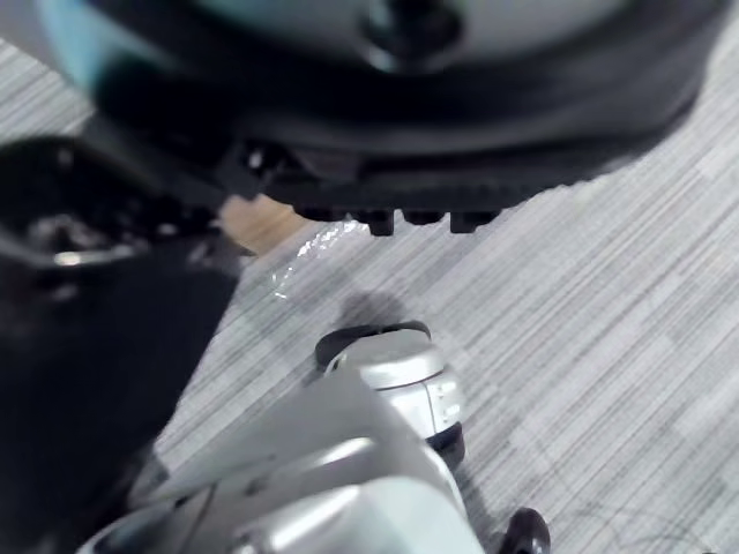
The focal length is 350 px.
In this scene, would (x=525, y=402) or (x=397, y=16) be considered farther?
(x=525, y=402)

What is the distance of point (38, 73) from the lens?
2.236ft

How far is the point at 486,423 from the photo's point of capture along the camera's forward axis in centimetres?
60.2

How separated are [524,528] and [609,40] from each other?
1.889ft

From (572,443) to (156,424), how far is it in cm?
69.0

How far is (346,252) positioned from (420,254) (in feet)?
0.441

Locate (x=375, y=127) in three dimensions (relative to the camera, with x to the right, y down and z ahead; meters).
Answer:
(0.000, -0.036, 0.080)

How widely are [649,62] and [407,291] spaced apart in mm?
556

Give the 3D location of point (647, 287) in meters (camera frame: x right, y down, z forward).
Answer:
(0.495, 0.007, 0.640)

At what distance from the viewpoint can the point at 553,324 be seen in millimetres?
626

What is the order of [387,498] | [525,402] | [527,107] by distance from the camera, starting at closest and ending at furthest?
[527,107] → [387,498] → [525,402]

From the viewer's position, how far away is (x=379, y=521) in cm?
13.0

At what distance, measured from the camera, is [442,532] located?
0.453ft

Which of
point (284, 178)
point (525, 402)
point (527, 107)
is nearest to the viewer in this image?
point (527, 107)

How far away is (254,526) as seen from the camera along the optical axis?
0.401 feet

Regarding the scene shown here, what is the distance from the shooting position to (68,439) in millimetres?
77

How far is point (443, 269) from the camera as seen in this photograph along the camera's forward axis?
0.635 m

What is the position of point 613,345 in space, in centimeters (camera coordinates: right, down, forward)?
(42.3, 11.0, 62.5)

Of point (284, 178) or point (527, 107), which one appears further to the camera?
point (284, 178)

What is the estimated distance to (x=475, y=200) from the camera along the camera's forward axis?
0.093m

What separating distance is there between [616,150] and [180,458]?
0.704 metres

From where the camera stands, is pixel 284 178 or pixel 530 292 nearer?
pixel 284 178
